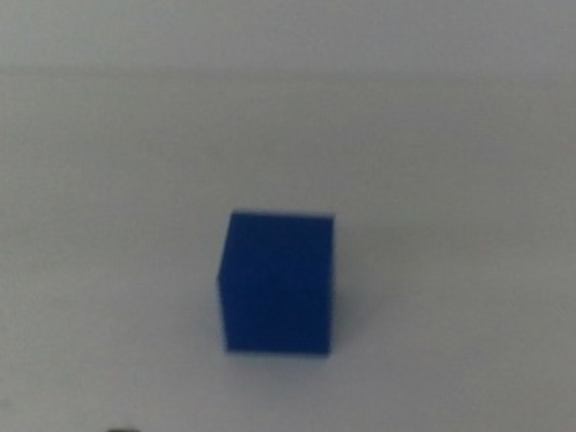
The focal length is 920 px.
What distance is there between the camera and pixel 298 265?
0.416 meters

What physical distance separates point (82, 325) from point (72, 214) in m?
0.085

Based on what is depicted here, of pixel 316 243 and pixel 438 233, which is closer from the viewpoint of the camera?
pixel 316 243

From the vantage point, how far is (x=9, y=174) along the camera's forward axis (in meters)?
0.551

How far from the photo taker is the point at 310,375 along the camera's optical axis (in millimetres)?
432

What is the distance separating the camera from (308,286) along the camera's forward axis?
0.419 meters

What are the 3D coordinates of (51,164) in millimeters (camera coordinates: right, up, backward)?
(-136, 30, -556)

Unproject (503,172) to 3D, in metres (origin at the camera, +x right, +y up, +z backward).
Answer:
(0.129, 0.027, -0.545)

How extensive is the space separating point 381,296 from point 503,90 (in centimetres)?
20.9

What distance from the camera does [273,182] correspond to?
538mm

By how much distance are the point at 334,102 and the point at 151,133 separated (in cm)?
11.6

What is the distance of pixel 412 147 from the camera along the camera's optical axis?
56.1 cm

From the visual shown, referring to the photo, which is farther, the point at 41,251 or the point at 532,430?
the point at 41,251

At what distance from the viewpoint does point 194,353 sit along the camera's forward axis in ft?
1.455

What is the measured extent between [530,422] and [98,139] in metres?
0.309

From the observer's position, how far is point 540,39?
2.125ft

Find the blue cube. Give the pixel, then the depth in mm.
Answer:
(281, 280), 417 mm

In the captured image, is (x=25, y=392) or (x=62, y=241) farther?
(x=62, y=241)
